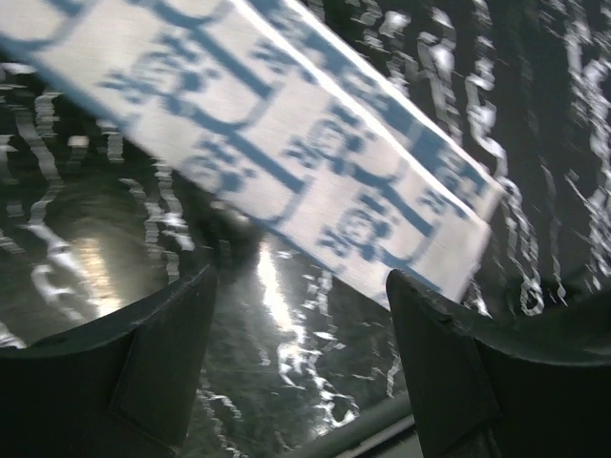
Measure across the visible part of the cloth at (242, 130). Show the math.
Actual size ≈ 11.4 cm
Edges: (204, 188), (296, 49)
Size in the image = √((296 − 204)² + (188 − 49)²) = 167 px
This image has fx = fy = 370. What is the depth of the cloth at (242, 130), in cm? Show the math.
Depth = focal length × actual size ÷ size in the image = 370 × 11.4 ÷ 167 = 25.3 cm
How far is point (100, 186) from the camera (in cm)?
22.6
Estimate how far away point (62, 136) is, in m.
0.217
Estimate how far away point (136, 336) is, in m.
0.082
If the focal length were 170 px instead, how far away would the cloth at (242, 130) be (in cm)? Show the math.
Depth = focal length × actual size ÷ size in the image = 170 × 11.4 ÷ 167 = 11.6 cm
